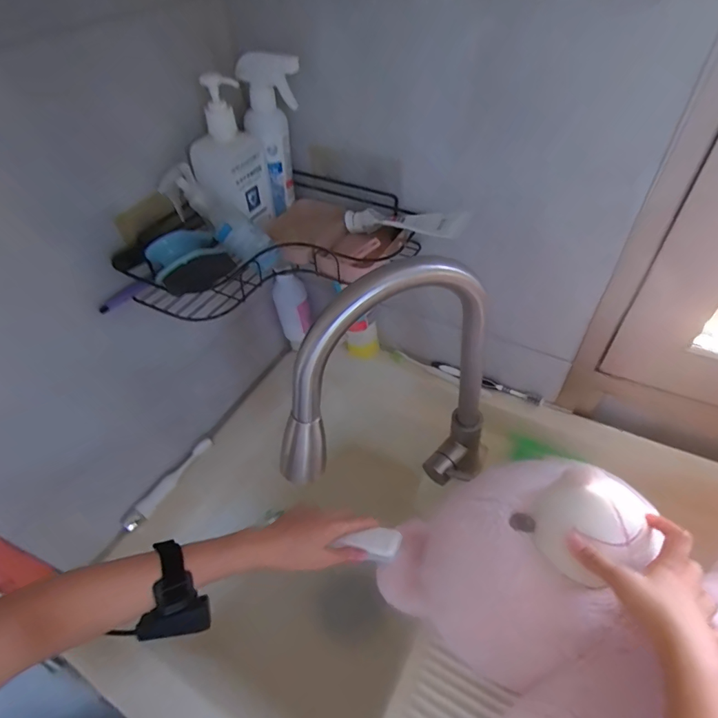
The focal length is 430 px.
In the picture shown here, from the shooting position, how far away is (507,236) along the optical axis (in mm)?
596

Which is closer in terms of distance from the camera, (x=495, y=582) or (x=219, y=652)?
(x=495, y=582)

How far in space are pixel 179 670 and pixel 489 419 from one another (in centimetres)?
56.8

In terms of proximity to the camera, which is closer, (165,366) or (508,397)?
(165,366)

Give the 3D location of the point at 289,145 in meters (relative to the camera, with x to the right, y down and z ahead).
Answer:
(-0.094, -0.290, 0.579)

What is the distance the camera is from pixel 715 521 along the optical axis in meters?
0.542

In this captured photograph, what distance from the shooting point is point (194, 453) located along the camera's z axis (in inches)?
28.05

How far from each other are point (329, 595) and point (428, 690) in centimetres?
19.8

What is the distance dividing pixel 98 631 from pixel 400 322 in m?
0.634

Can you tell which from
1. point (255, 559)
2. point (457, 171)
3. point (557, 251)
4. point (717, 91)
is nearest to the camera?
point (717, 91)

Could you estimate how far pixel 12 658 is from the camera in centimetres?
36.2

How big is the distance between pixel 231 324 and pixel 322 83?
386mm

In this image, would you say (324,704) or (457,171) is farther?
(324,704)

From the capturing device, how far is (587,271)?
0.606 metres

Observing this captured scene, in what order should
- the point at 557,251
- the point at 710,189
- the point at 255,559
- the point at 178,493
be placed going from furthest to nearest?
the point at 178,493 > the point at 557,251 > the point at 255,559 > the point at 710,189

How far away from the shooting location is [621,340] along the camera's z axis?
1.793 feet

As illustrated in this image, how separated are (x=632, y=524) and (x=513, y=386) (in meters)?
0.311

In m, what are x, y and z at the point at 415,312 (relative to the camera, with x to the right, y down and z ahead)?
(0.110, -0.090, 0.822)

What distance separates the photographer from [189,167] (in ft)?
1.684

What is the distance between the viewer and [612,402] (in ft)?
2.117

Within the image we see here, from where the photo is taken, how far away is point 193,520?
0.672m

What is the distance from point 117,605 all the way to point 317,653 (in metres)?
0.333

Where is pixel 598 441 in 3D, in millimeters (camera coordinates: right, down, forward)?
(365, 126, 650)
